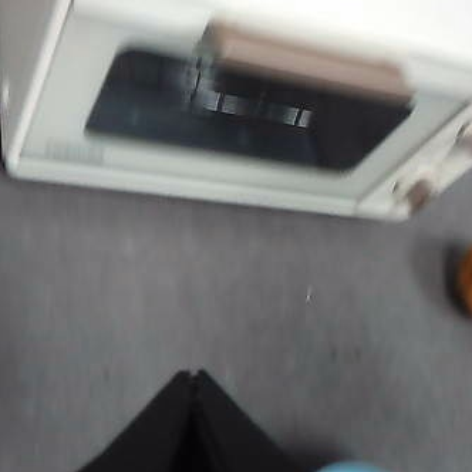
(1) In a straight line, how far is the oven at (267, 70) from the fingertips?
Solution: 27.9 cm.
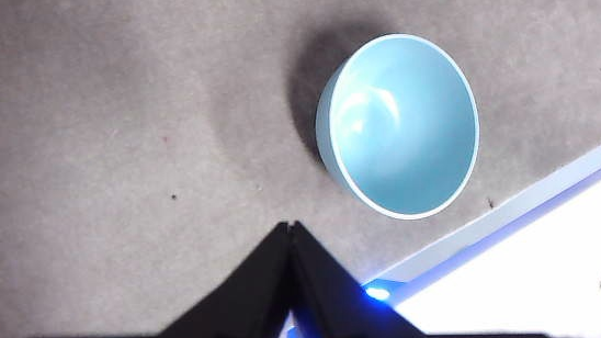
(2) In a straight line, how far is the bowl at (399, 125) from the fingertips?
Solution: 26.9 cm.
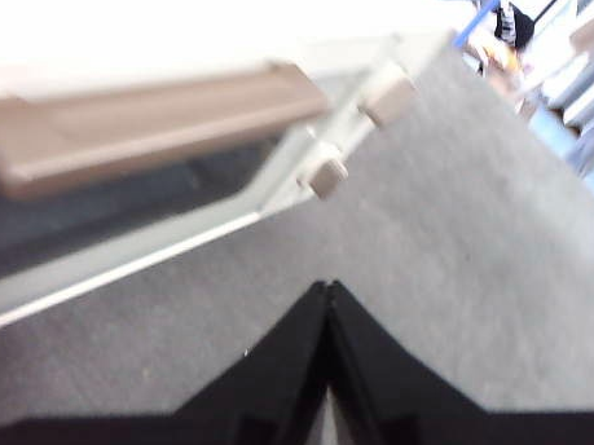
(3) In a straight line, how far is the handle at (136, 127) from the fingertips?
Solution: 10.0 cm.
